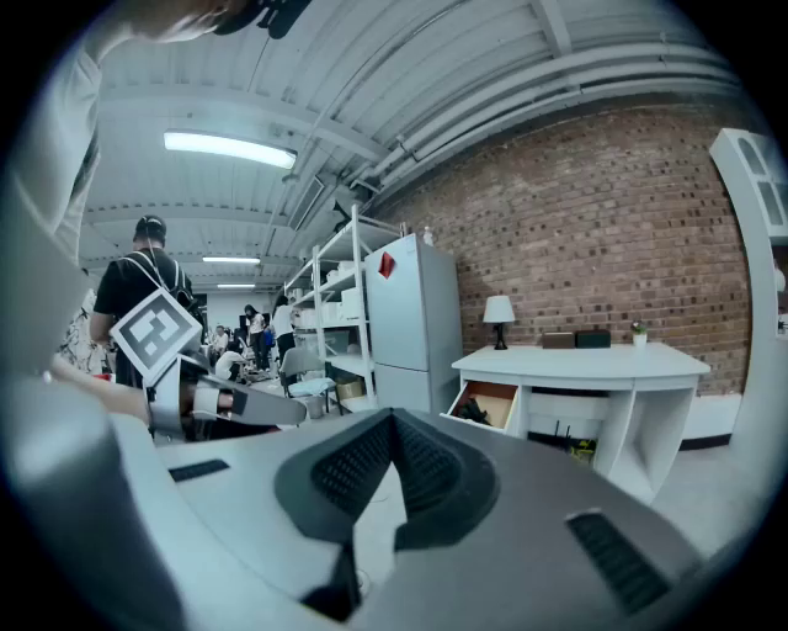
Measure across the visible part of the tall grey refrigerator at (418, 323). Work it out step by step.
Real size ≈ 69.0 cm
Edges: (369, 328), (459, 320)
Apparent size = √((459 - 369)² + (328 - 320)²) = 90 px
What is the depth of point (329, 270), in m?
2.511
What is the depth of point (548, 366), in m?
0.723
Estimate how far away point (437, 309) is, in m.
1.214
